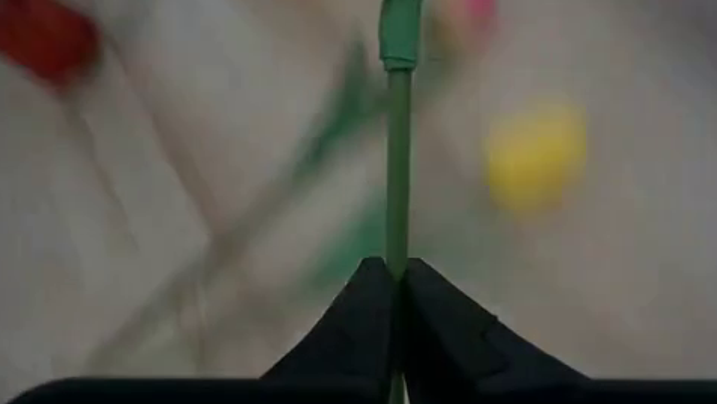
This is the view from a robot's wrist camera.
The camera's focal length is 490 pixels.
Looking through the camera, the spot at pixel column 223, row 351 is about 27 cm away.
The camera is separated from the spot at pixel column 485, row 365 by 6 cm.
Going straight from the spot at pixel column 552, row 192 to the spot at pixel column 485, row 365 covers 18 cm.
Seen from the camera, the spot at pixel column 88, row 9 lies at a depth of 39 cm.
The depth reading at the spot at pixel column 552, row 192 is 23 cm.
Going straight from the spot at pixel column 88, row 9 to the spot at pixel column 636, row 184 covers 41 cm.
